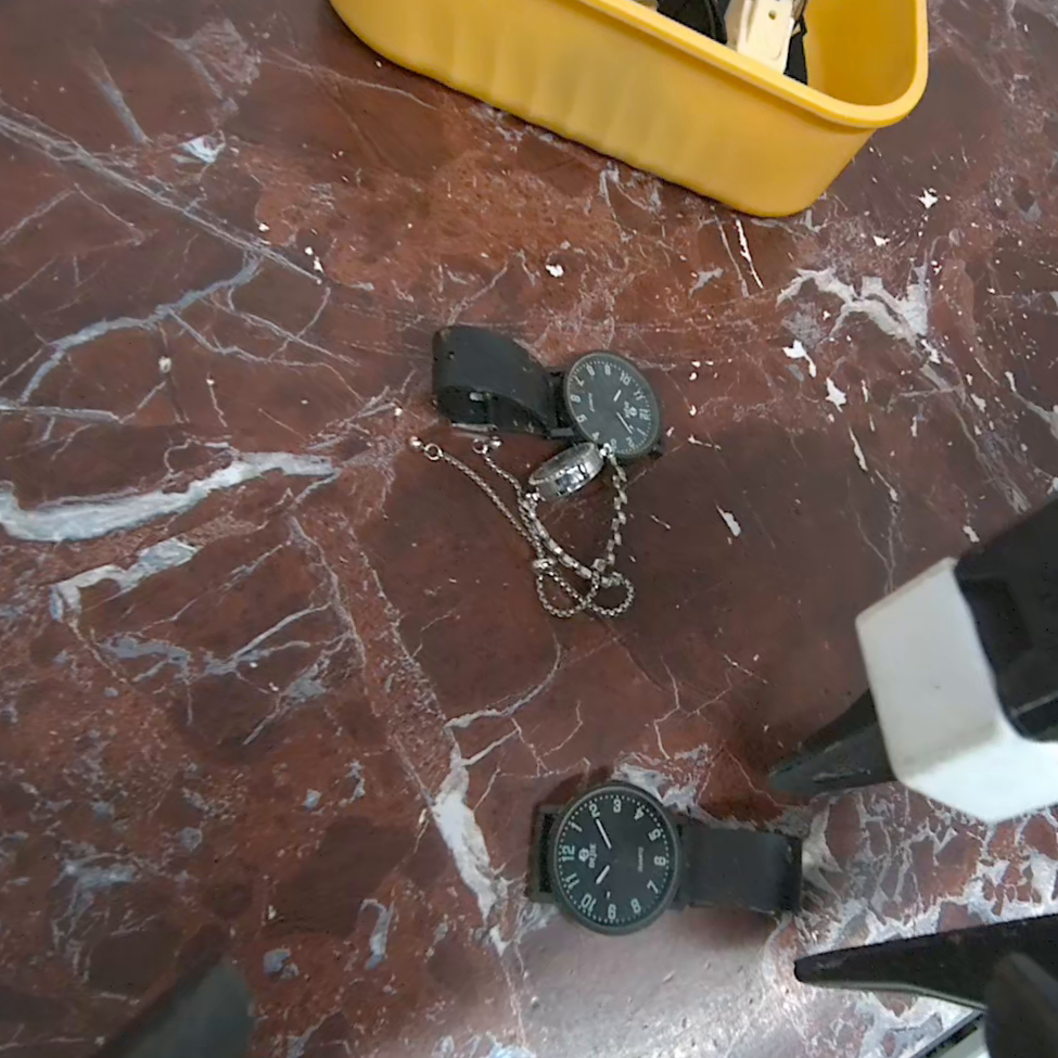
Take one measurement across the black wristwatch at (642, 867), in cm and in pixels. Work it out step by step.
Physical span ≈ 7.4 cm
Opposite edges: (536, 834), (781, 912)
Span in the image = √((781 − 536)² + (912 − 834)²) = 257 px
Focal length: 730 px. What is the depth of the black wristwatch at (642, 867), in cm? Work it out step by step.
Depth = focal length × physical span ÷ span in the image = 730 × 7.4 ÷ 257 = 21.0 cm
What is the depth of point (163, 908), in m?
0.183
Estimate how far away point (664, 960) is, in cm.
22.1
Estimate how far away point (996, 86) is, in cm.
43.3
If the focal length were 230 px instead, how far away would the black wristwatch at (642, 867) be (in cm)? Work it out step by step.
Depth = focal length × physical span ÷ span in the image = 230 × 7.4 ÷ 257 = 6.6 cm
